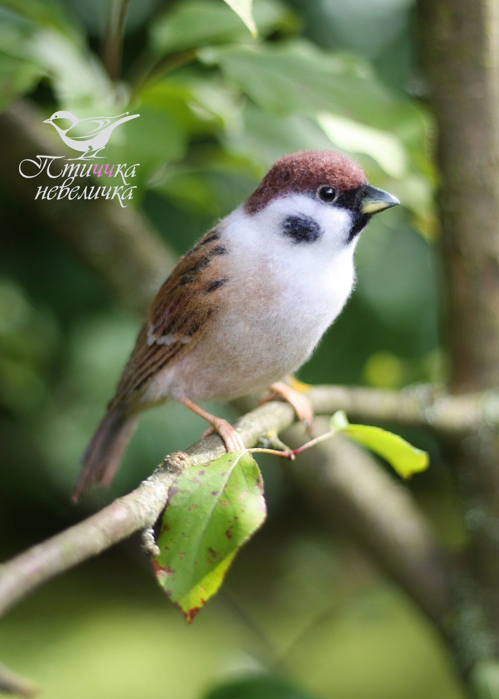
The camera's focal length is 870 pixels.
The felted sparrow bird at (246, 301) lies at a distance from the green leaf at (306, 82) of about 10 cm.
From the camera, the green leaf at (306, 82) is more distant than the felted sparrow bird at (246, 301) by 6 cm.
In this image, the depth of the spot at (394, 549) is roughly 38 cm.
